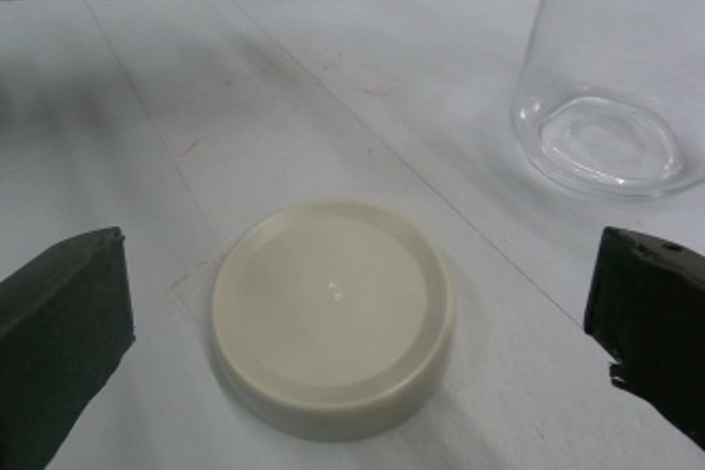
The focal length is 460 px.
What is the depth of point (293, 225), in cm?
17.1
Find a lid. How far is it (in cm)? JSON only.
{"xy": [333, 316], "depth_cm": 14.7}
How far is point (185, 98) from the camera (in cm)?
26.1
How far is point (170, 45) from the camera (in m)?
0.299
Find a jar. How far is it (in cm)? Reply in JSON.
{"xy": [629, 98], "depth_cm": 21.6}
